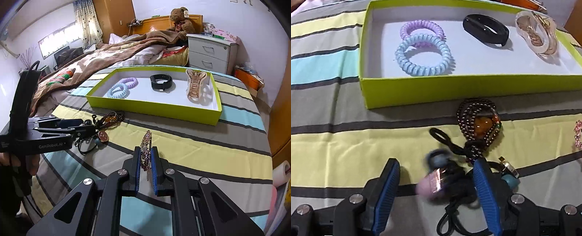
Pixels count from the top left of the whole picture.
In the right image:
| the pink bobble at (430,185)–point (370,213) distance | 48mm. |
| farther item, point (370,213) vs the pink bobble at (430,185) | The pink bobble at (430,185). |
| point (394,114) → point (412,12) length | 157mm. |
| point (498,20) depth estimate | 253mm. |
